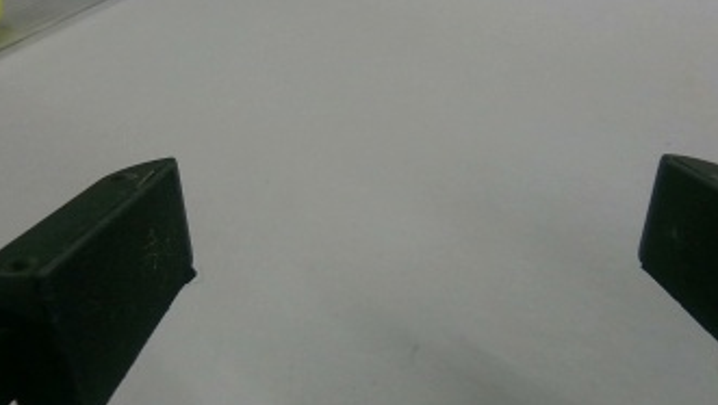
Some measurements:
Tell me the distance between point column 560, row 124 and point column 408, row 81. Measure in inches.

3.3 inches

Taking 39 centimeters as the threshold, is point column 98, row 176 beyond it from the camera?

No

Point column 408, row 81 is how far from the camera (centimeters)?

24.9 centimeters

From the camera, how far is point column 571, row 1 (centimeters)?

28.1 centimeters

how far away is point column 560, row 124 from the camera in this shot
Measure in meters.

0.205 meters

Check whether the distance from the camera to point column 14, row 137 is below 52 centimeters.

Yes

